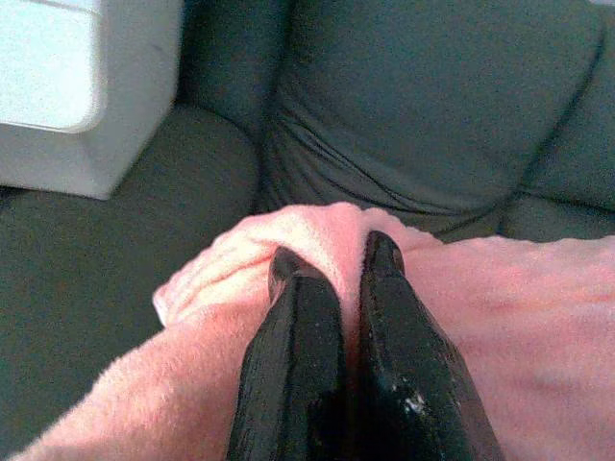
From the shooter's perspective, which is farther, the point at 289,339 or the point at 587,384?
the point at 587,384

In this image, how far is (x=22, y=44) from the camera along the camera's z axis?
25.9cm

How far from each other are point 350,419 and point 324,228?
49mm

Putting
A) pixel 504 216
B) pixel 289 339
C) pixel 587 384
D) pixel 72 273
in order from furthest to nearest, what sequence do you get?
pixel 504 216
pixel 72 273
pixel 587 384
pixel 289 339

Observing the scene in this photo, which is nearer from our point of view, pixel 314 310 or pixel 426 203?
pixel 314 310

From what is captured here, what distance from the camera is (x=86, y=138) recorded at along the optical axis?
343 mm

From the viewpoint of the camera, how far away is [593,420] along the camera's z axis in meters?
0.080

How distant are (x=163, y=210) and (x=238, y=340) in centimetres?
39.6

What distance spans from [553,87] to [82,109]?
2.308 ft

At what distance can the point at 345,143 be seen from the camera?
2.151ft

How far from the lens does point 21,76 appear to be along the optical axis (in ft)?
0.877

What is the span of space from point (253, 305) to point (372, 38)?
594mm

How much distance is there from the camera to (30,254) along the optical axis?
1.080ft

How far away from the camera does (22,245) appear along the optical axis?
0.332m

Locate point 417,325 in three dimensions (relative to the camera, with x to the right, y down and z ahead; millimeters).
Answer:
(18, 16, 66)

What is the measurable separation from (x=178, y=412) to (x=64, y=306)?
0.299 meters

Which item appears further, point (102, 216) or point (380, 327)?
point (102, 216)

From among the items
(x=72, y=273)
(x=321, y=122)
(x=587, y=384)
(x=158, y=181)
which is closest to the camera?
(x=587, y=384)

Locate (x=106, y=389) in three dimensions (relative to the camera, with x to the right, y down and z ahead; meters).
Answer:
(-0.040, 0.031, 0.077)

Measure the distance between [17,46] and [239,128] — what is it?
1.509ft

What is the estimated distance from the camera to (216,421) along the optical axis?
71 mm

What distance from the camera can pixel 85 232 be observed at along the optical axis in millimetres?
367

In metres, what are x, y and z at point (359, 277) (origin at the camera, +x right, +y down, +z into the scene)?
(0.010, 0.010, 0.083)
